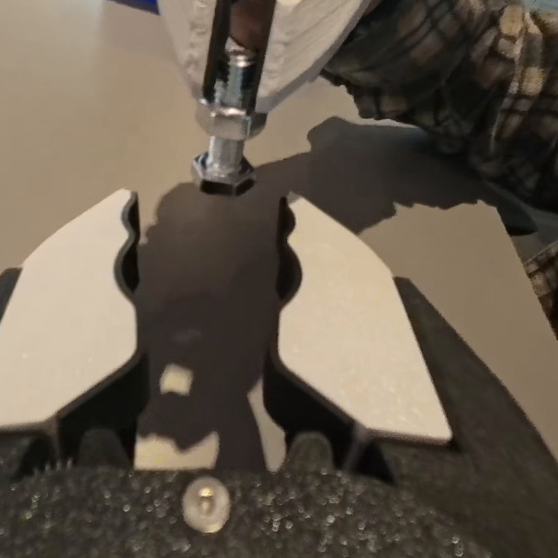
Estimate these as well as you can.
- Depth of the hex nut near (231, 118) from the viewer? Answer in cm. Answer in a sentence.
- The hex nut near (231, 118) lies at roughly 9.2 cm from the camera.
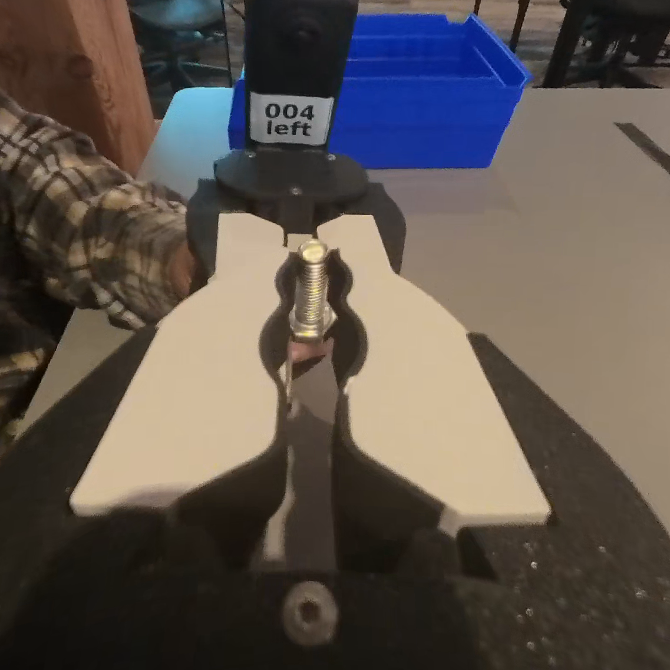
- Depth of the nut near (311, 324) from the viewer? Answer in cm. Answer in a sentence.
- The nut near (311, 324) lies at roughly 14.7 cm from the camera.
